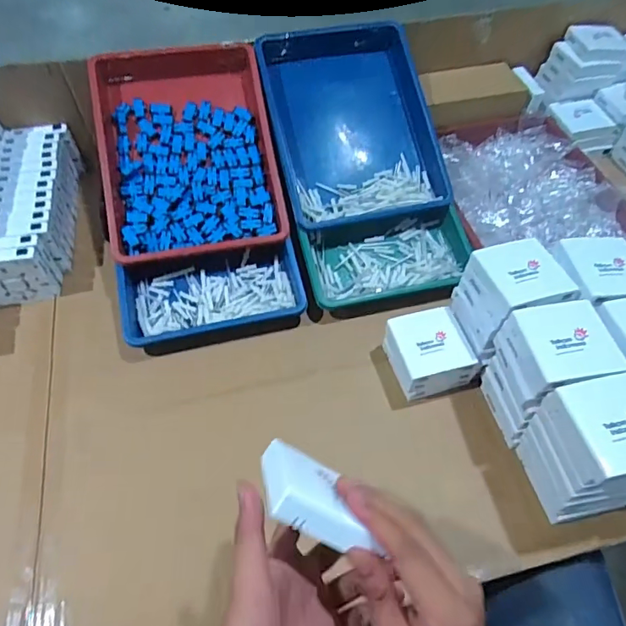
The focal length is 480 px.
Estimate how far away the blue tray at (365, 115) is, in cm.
71.8
